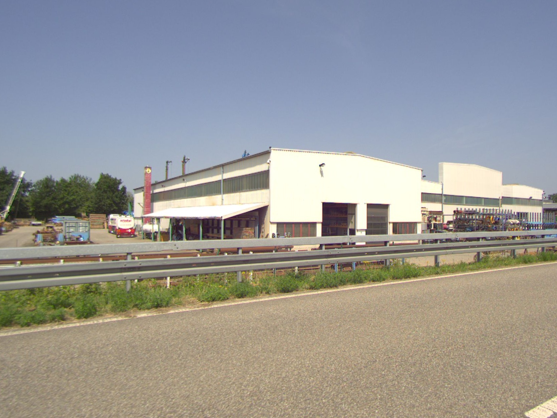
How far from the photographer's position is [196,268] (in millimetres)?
6105

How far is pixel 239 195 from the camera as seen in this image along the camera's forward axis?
1309 inches

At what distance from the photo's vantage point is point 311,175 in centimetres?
3137

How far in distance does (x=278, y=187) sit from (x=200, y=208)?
29.2ft

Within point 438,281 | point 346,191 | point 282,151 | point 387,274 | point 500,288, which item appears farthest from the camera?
point 346,191

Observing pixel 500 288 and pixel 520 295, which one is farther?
pixel 500 288

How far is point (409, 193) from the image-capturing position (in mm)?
39135

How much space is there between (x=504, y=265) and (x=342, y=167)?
24.8 m

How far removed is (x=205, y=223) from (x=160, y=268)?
97.5ft

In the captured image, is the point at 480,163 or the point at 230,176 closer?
the point at 230,176

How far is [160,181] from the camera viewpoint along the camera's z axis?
2238 inches

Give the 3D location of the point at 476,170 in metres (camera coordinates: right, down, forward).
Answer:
(36.92, -6.91, 64.49)

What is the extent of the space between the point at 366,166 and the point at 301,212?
941 cm

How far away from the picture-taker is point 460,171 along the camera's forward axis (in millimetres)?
61330

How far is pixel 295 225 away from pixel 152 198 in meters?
38.0

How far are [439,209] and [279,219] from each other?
36.8 metres

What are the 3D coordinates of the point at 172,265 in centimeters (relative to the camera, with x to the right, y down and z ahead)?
(-178, 91, 590)

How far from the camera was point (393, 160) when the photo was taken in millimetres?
37577

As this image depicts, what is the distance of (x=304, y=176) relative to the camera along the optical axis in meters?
30.9

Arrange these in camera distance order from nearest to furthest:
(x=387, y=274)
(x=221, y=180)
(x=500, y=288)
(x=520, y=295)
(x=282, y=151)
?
(x=520, y=295), (x=500, y=288), (x=387, y=274), (x=282, y=151), (x=221, y=180)

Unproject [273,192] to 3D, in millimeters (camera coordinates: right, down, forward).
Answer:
(-386, -1358, 29152)

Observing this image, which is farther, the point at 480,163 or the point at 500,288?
the point at 480,163

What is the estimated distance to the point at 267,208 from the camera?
95.0ft
